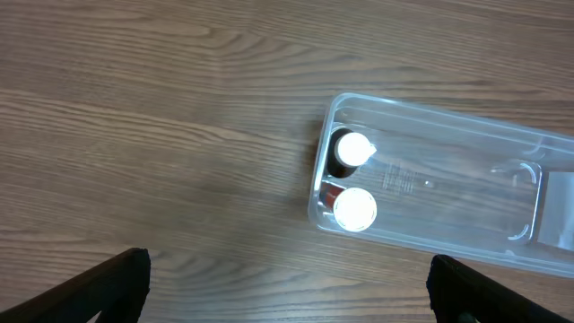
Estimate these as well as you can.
Project the fingertip-to-container at pixel [465, 176] vector onto the approach axis: how long is it?
~0.261 m.
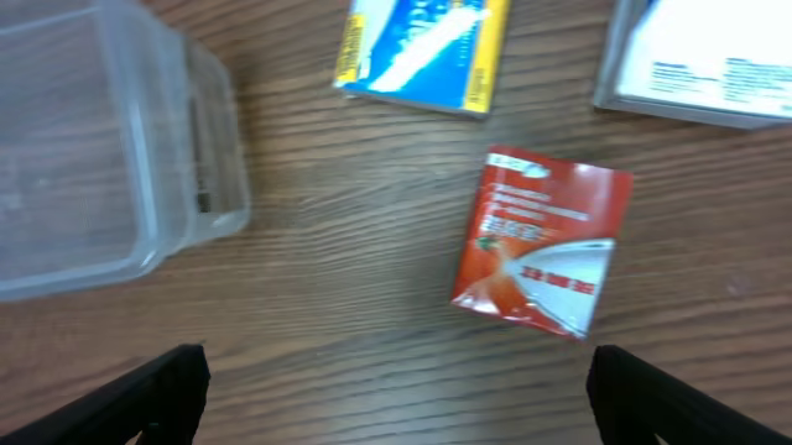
Project the fingertip-to-container at pixel [78, 43] vector onto the approach axis: how long is it?
~0.217 m.
